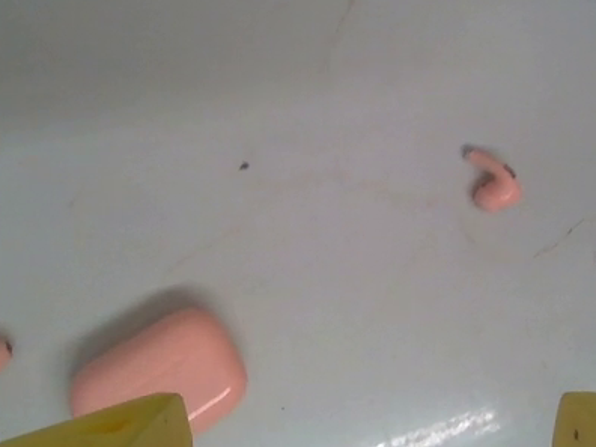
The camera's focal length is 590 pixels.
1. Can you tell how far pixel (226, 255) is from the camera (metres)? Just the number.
0.247
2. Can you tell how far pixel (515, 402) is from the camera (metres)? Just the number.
0.279
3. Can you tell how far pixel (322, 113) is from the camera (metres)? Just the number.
0.257
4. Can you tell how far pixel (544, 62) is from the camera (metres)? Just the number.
0.283
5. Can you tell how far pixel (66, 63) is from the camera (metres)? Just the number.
0.233
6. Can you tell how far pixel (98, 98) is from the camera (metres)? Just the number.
0.236
